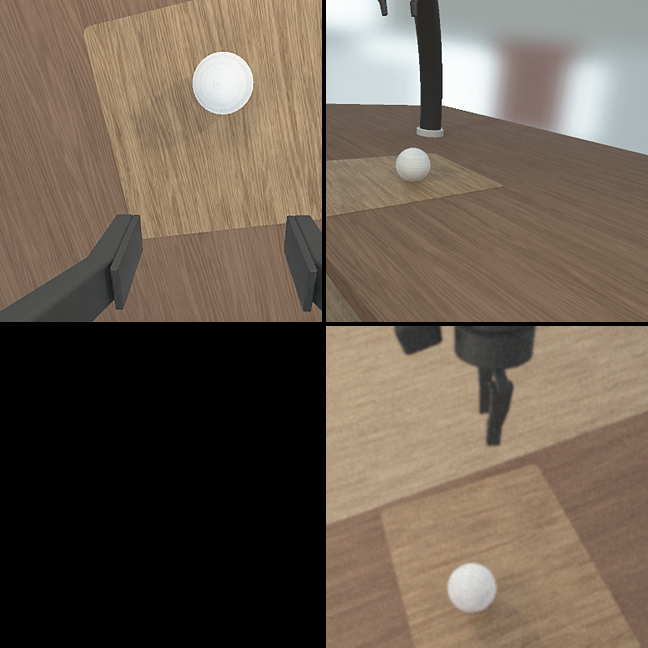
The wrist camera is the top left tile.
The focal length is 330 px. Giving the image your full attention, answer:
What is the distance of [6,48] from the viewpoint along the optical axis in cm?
46.4

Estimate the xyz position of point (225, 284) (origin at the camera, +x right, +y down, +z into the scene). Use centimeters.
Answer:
(9.1, 17.3, 45.6)

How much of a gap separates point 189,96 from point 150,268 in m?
0.251

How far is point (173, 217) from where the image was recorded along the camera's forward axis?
0.452 meters

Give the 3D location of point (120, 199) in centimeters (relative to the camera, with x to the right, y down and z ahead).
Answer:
(-5.5, 5.4, 47.0)

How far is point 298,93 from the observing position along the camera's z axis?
36.8 cm

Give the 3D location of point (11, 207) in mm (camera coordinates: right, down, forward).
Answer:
(-215, 68, 524)

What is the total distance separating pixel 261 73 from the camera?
376 mm

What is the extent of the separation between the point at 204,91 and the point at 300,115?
4.95 inches

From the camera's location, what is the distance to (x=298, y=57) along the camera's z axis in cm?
36.0

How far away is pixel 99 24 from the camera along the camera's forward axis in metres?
0.418

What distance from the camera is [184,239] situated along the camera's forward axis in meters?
0.457

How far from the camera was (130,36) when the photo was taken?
411 millimetres

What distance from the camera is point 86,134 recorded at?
0.461 m
